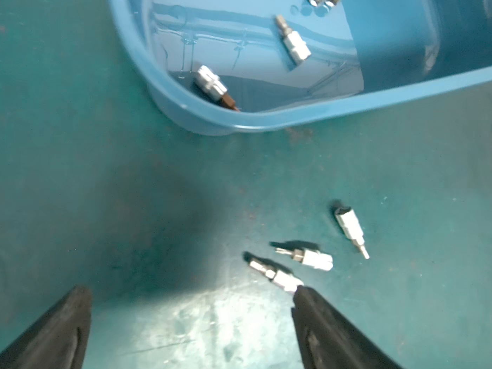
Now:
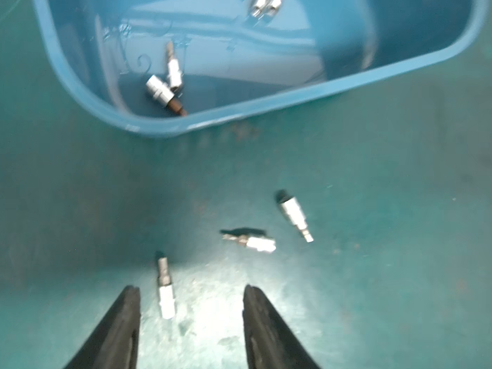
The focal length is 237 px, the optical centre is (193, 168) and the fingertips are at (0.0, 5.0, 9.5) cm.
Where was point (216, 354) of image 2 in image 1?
out of view
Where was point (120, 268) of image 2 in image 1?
[159, 283]
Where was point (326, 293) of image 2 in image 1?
[380, 315]
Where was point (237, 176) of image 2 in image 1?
[290, 183]
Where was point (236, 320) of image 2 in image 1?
[286, 344]
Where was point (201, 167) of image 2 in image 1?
[252, 171]
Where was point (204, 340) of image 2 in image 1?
[251, 366]
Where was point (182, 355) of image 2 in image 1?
out of view
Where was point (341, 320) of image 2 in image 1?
[395, 345]
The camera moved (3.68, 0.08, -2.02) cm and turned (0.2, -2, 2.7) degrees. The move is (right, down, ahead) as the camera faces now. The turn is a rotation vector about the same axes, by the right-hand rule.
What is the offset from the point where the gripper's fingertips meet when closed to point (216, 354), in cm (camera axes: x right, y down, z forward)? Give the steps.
Same point in image 1: out of view, so can't triangulate
Depth ≈ 15.8 cm
Right of the camera ≈ 1.6 cm
Down from the camera ≈ 11.6 cm
From the fingertips = (right, down, depth) − fingertips = (1.6, 11.6, 15.8) − (0.0, 5.0, 9.5) = (1.6, 6.6, 6.3) cm
Would the fingertips close on that exact spot? no
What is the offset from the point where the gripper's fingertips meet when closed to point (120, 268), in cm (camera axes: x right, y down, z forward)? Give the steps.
Same point in image 1: (159, 283)
Lens distortion: small
With the camera's turn undone = (159, 283) rotated by (-0.2, 2, -2.7) degrees = (173, 285)
Disparity in x = 173 − 120 = 53 px
Pixels from centre = 173 − 193 = -20 px
Depth = (focal length × move right − pixels from centre × move ahead) / disparity = (237 × 3.68 − (-20) × (-2.02)) / 53 = (872.16 − 40.4) / 53 = 831.76 / 53 = 15.7 cm
Right of the camera ≈ -4.8 cm
Down from the camera ≈ 6.2 cm
From the fingertips = (right, down, depth) − fingertips = (-4.8, 6.2, 15.7) − (0.0, 5.0, 9.5) = (-4.8, 1.2, 6.2) cm
Would the fingertips close on that exact spot? no
